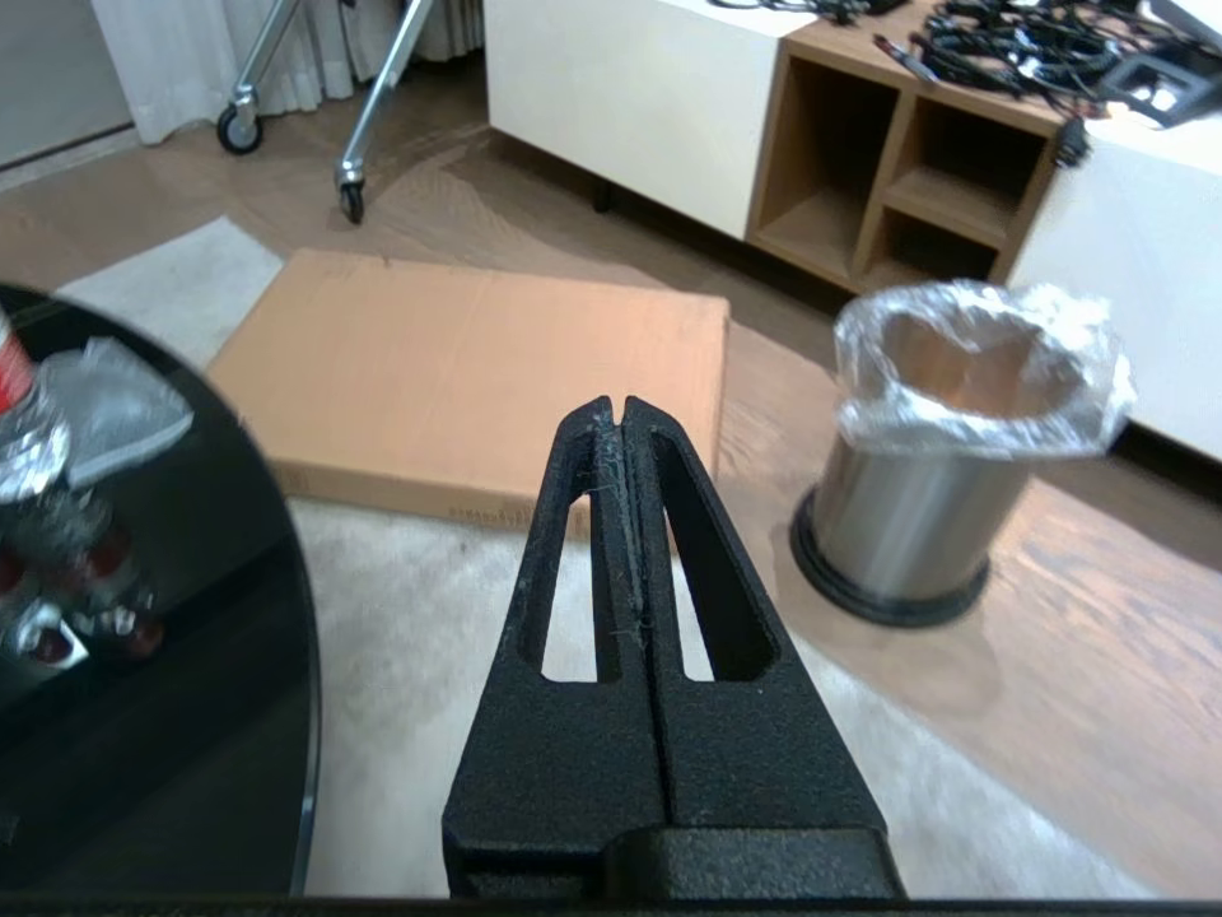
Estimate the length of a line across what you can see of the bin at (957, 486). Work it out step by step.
Real size ≈ 37.4 cm
Edges: (926, 625), (1002, 286)
Size in pixels = √((1002 − 926)² + (625 − 286)²) = 347 px
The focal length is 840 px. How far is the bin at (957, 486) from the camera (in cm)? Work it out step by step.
Depth = focal length × real size / size in pixels = 840 × 37.4 / 347 = 90.5 cm
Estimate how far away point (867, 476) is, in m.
0.854
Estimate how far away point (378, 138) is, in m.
1.875
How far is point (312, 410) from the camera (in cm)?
109.4
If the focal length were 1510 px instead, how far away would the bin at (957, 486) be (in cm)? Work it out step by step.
Depth = focal length × real size / size in pixels = 1510 × 37.4 / 347 = 162.7 cm
